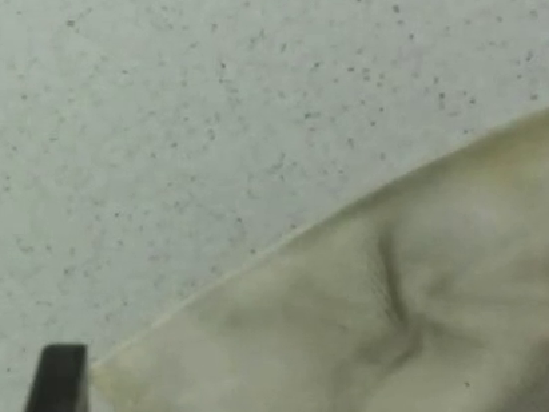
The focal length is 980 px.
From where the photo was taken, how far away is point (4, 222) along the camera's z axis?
12.78 inches

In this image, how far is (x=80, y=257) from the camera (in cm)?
32.5

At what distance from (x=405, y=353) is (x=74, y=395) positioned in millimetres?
201

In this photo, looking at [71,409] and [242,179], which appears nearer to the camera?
[71,409]

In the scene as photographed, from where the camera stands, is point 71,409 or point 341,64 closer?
point 71,409

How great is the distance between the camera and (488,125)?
31.4 centimetres

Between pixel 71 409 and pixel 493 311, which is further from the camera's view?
pixel 493 311

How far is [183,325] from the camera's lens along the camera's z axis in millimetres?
324

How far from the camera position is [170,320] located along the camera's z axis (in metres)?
0.324

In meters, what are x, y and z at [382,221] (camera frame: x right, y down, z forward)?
(0.034, 0.005, 0.318)

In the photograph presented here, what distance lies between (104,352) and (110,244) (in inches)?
1.49

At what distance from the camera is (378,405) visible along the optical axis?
0.324 m

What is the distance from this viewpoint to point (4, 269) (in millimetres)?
327

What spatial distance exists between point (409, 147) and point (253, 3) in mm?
67

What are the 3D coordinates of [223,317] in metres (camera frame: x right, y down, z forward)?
(-0.017, 0.037, 0.323)

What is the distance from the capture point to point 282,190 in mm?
320

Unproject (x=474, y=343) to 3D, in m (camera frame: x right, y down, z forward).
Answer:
(0.063, 0.044, 0.320)

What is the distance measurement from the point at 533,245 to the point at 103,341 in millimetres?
143

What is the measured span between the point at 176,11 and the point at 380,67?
0.066m

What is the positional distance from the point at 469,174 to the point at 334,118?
4.5 centimetres

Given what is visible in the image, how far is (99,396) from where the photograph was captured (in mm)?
330
